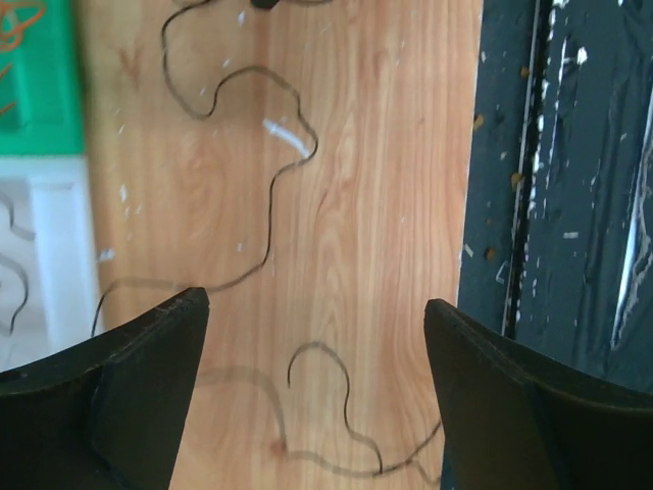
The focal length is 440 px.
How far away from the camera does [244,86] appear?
25.8cm

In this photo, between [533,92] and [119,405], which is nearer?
[119,405]

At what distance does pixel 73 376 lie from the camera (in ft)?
0.25

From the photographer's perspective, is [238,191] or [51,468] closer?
[51,468]

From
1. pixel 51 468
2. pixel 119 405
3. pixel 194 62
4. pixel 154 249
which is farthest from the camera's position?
pixel 154 249

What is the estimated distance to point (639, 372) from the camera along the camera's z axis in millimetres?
289

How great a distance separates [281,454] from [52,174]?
228mm

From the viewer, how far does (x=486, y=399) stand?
94 millimetres

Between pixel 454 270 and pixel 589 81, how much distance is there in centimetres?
13.5

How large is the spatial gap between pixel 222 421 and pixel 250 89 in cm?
21.7

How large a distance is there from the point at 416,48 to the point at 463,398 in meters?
0.21

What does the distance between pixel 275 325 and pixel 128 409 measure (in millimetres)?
198

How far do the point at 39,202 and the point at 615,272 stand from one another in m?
0.34

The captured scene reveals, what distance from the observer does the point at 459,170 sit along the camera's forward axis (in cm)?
26.8

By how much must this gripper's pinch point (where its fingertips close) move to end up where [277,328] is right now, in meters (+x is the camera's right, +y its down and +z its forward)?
(-0.028, 0.034, 0.137)

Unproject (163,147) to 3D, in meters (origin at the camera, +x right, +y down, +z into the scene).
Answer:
(-0.098, -0.059, 0.264)

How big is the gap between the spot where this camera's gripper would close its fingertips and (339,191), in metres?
0.13

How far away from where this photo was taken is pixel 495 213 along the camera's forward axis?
0.29 m

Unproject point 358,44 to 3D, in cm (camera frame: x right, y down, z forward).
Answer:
(1.8, -11.5, 25.4)

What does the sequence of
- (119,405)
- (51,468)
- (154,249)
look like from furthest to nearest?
(154,249)
(119,405)
(51,468)

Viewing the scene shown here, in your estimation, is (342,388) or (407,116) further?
(342,388)

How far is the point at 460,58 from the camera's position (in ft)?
0.84

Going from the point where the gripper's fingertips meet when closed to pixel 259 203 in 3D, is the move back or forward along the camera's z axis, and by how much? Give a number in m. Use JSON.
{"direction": "forward", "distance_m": 0.122}

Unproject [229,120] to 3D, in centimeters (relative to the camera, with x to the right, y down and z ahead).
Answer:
(-5.8, -7.4, 26.2)

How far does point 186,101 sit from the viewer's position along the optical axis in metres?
0.26

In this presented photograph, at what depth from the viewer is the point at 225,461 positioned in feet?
1.00

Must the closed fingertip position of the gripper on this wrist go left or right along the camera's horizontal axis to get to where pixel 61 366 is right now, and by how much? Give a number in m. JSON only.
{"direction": "left", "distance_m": 0.046}
